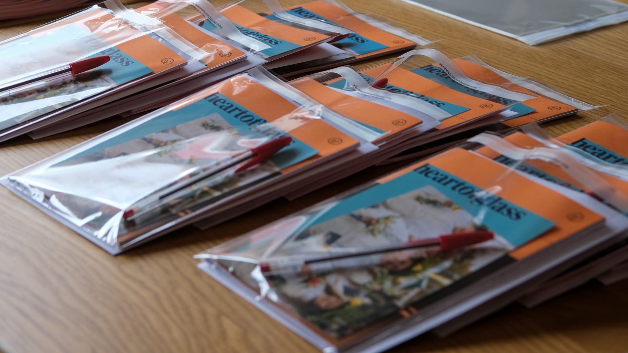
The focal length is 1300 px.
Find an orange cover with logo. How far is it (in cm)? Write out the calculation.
Position in the image: (515, 194)
Endpoints: (421, 161), (585, 228)
Span in the image = sqrt((585 - 421)^2 + (228 - 161)^2) = 177 px
Actual span ≈ 10.9 cm
Depth = focal length * actual span / span in the image = 1300 * 10.9 / 177 = 80.1 cm
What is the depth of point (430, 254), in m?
0.76
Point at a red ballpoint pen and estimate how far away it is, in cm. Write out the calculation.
Position in the image: (373, 254)
Endpoints: (262, 271), (494, 235)
Span in the image = sqrt((494 - 262)^2 + (271 - 235)^2) = 235 px
Actual span ≈ 13.6 cm
Depth = focal length * actual span / span in the image = 1300 * 13.6 / 235 = 75.2 cm
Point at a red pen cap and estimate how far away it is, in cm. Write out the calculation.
Position in the image: (464, 239)
Endpoints: (439, 243), (494, 235)
Span in the image = sqrt((494 - 439)^2 + (243 - 235)^2) = 56 px
Actual span ≈ 3.2 cm
Depth = focal length * actual span / span in the image = 1300 * 3.2 / 56 = 74.3 cm
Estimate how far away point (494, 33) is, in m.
1.21
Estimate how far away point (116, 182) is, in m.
0.84
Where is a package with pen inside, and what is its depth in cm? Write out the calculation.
Position in the image: (194, 161)
Endpoints: (29, 200), (375, 132)
Span in the image = sqrt((375 - 29)^2 + (200 - 132)^2) = 353 px
Actual span ≈ 23.2 cm
Depth = focal length * actual span / span in the image = 1300 * 23.2 / 353 = 85.4 cm
